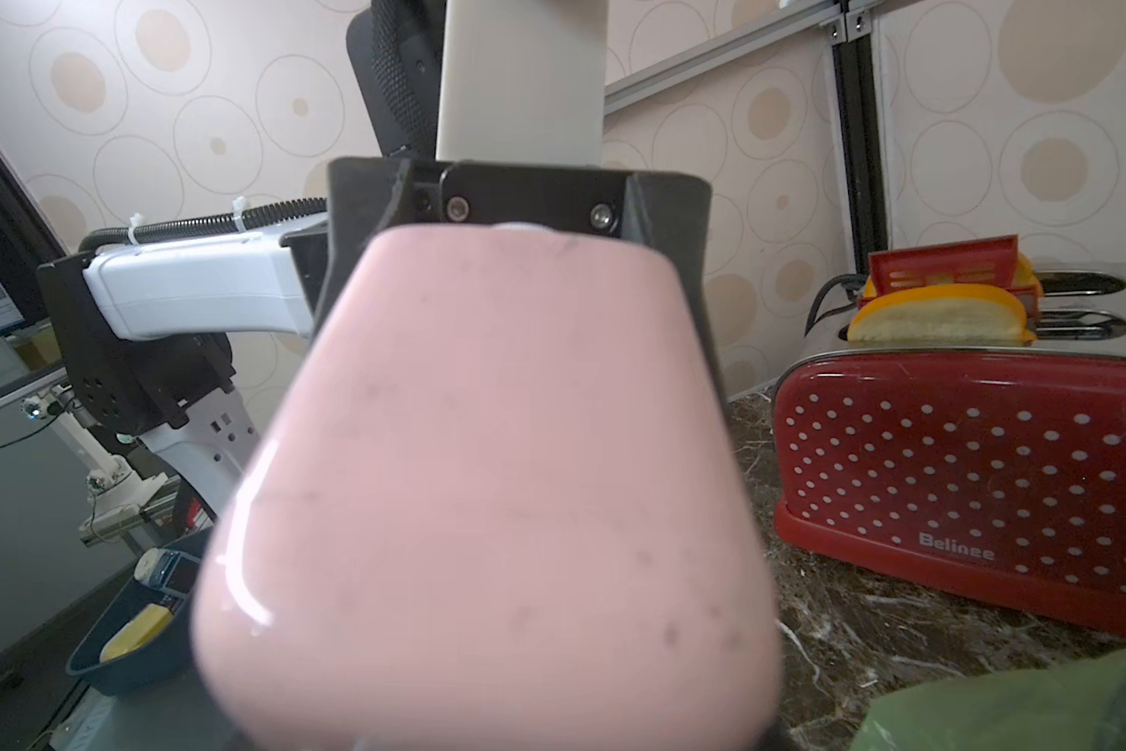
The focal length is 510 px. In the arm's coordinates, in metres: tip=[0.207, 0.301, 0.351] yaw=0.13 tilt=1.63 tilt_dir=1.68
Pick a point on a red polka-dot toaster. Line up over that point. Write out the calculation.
Red polka-dot toaster: pixel (1025, 477)
Spot straight below the gripper: (506, 670)
Offset right in the image ≈ 0.289 m
Offset up in the image ≈ 0.218 m
Image right, in the arm's axes = (cos(yaw), sin(yaw)) = (cos(0.13), sin(0.13)) = (0.992, 0.130)
Image up, in the arm's axes = (-sin(yaw), cos(yaw)) = (-0.130, 0.992)
Move = offset right * image right + offset up * image up = 0.289 * (0.992, 0.130) + 0.218 * (-0.130, 0.992) = (0.258, 0.254) m
New position = tip + move = (0.207, 0.301) + (0.258, 0.254) = (0.465, 0.555) m
Distance to move = sqrt(0.258^2 + 0.254^2) = 0.362 m
Lined up before the move (within 0.02 m)? 0.362 >= 0.02, so no
